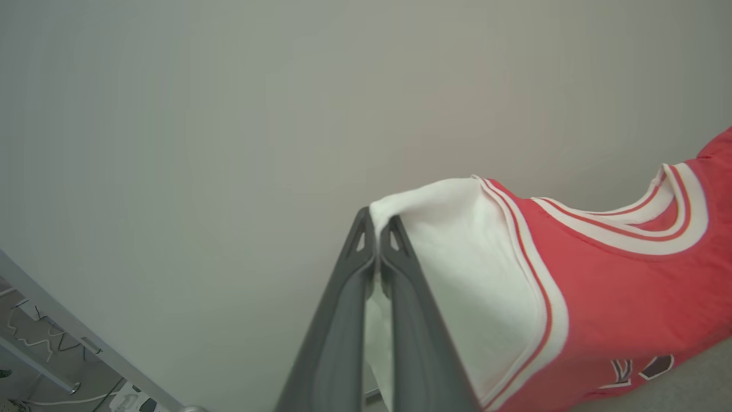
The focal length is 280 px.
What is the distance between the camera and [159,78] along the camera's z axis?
0.261 meters

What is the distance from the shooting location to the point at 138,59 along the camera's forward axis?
10.03 inches

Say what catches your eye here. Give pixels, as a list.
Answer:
- pale wall [229, 114]
- garment [600, 286]

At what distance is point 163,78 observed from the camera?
0.262m
